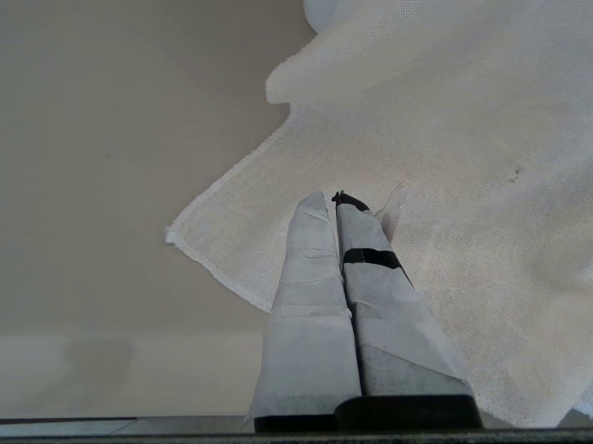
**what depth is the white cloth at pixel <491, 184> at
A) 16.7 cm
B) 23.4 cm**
A) 16.7 cm

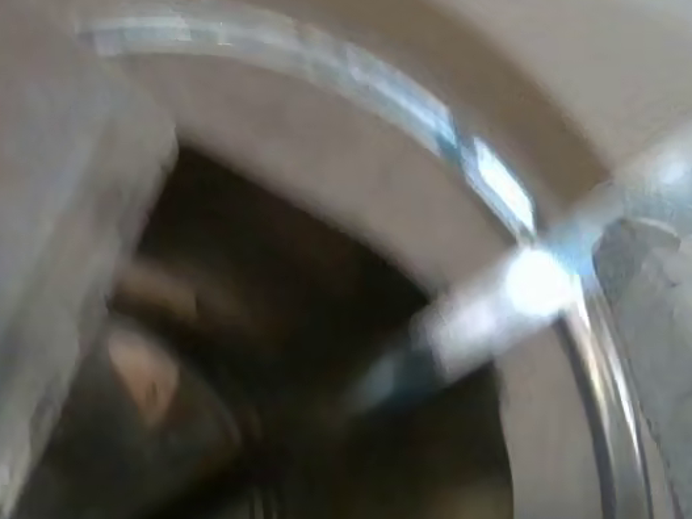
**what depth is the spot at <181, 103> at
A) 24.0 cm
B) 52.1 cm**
A) 24.0 cm

